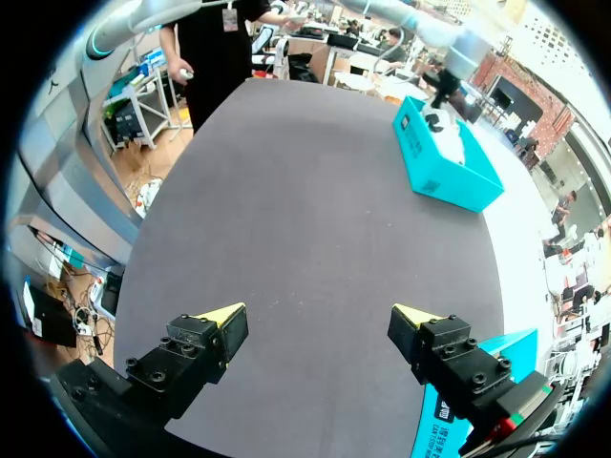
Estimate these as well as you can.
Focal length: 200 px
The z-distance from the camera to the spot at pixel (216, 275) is 317 mm.
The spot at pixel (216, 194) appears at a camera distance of 389 mm.
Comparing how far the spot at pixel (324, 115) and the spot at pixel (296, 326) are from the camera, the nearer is the spot at pixel (296, 326).
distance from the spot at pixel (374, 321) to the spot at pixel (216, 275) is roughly 294 mm
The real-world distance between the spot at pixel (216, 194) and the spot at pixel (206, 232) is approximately 93 mm.
